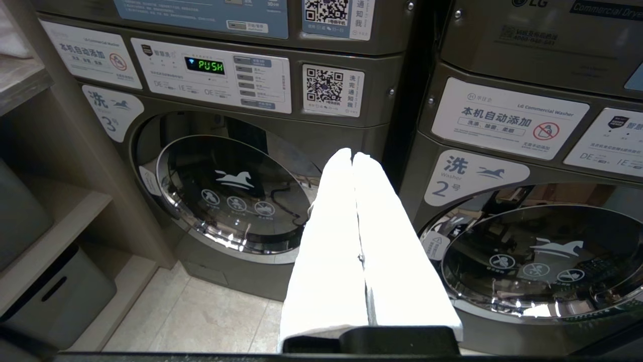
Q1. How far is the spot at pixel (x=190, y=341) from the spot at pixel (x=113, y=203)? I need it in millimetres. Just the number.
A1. 540

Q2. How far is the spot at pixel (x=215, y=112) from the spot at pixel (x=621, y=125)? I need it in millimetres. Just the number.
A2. 642

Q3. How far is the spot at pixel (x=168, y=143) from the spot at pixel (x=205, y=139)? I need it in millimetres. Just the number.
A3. 103

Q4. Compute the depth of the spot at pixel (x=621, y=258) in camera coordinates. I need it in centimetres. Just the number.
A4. 66.2

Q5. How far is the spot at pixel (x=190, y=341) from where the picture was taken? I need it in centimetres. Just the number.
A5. 115.2

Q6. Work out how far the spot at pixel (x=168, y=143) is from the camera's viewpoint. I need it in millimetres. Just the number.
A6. 746

